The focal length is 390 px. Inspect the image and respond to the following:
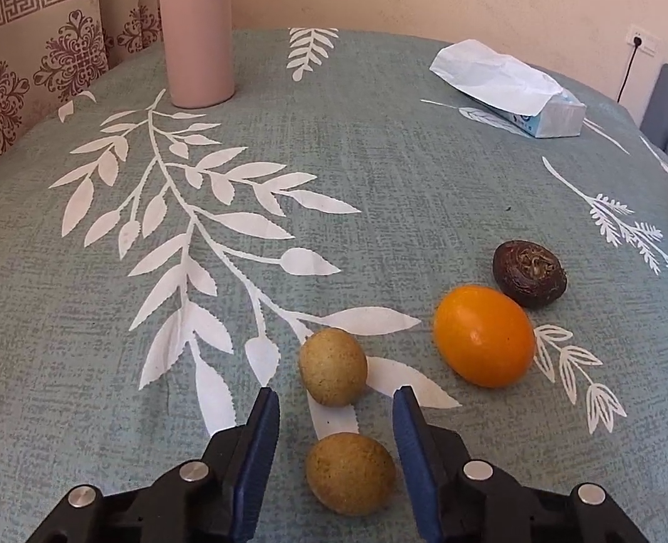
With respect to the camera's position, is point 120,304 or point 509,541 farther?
point 120,304

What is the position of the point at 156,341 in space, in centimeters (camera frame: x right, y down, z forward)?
(-7.5, 2.9, 15.0)

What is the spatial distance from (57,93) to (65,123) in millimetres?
182

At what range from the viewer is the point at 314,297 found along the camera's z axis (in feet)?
0.573

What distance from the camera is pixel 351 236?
208 mm

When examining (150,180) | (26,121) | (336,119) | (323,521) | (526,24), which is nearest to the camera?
(323,521)

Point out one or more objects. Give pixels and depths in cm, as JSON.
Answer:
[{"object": "tablecloth", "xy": [27, 356], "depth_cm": 13.5}, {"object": "pink flask", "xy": [196, 25], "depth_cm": 27.2}, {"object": "dark wrinkly fruit", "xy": [529, 273], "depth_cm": 17.3}]

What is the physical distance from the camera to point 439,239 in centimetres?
21.3

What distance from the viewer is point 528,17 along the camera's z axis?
38.48 inches

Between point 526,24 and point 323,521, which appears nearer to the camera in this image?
point 323,521

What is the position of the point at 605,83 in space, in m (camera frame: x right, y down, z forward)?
(1.060, -0.769, 1.113)

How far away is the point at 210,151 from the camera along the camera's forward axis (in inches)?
10.14

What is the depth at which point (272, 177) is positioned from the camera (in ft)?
0.790

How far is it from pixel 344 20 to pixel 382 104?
920mm

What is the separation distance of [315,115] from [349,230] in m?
0.142

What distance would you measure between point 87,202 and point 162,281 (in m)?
0.099

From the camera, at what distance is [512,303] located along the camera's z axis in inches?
5.68

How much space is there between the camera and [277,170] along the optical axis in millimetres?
247
